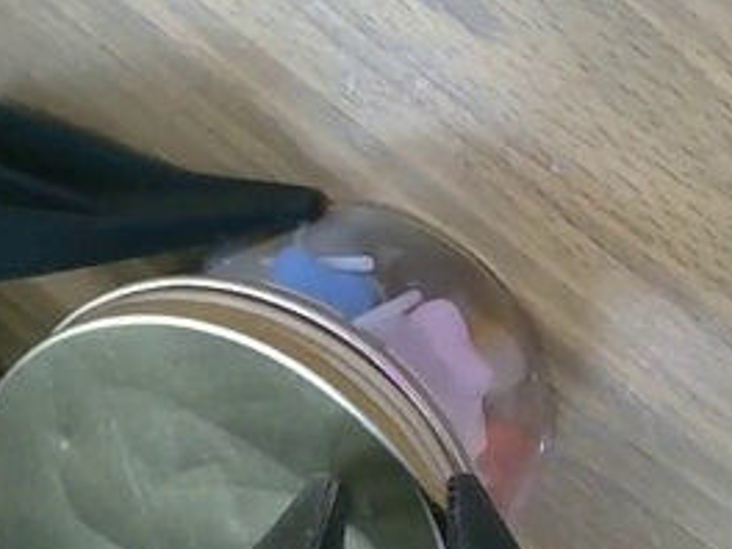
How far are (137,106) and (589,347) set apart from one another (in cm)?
10.0

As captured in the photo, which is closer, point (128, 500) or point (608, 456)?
point (128, 500)

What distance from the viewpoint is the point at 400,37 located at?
19.5 centimetres

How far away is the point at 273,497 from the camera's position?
153mm

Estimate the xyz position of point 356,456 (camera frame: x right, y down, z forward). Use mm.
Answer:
(-1, 25, 146)

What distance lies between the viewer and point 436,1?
191 millimetres

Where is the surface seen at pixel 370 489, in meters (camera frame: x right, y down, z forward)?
(0.001, 0.029, 0.147)

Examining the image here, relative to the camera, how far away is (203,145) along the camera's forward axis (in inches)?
8.58

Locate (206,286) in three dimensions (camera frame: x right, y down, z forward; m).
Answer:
(-0.023, 0.002, 0.159)

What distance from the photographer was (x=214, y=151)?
21.7 cm

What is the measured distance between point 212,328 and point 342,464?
2.5cm

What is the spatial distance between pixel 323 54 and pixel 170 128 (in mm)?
37

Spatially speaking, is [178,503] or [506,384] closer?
[178,503]

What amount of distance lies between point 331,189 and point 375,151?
12 millimetres

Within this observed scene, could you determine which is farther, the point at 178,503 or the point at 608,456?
the point at 608,456

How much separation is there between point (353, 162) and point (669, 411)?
7.5 centimetres

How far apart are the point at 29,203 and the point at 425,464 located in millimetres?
93

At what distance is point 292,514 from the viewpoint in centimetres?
12.7

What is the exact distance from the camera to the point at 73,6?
0.720 feet

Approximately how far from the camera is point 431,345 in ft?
0.570

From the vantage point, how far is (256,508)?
15.5 centimetres
